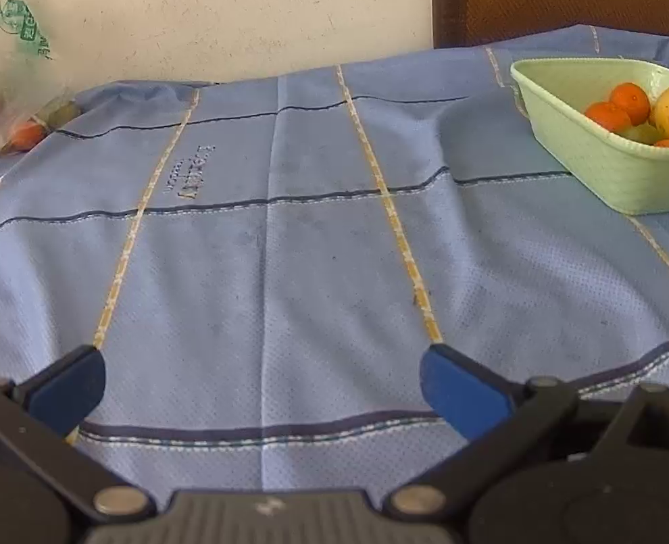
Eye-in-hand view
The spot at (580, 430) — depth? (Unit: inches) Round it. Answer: Around 3 in.
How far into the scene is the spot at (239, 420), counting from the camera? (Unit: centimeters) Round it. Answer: Around 19 cm.
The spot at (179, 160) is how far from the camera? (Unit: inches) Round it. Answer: Around 15 in.
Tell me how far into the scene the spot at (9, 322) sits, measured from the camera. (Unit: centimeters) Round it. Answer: Around 23 cm.
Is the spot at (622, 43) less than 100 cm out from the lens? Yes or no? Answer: Yes.
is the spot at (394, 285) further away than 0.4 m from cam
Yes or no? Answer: No.
